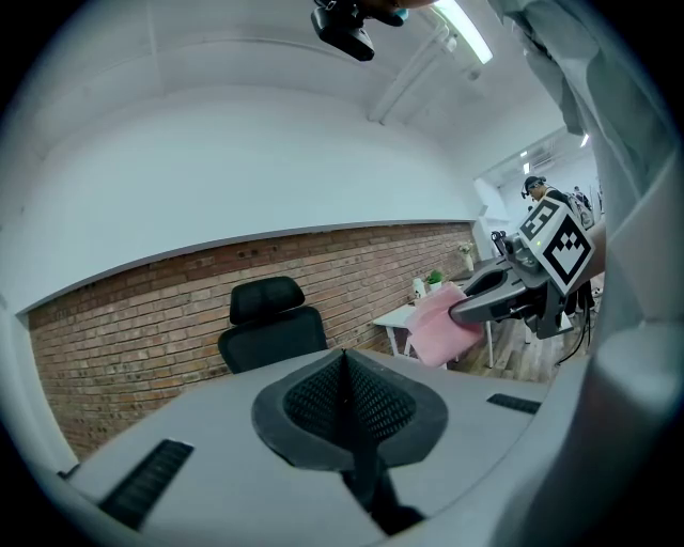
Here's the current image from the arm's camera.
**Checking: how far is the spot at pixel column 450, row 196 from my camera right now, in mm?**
About 2024 mm.

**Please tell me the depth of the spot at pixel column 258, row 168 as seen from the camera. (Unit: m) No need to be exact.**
About 0.98 m.

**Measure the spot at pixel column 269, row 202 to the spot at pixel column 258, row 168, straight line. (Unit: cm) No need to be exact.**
About 31 cm.

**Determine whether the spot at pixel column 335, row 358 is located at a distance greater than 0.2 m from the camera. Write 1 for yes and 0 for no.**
0

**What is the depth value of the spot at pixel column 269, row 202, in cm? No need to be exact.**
About 98 cm.

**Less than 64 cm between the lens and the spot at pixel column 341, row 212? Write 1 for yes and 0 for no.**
0

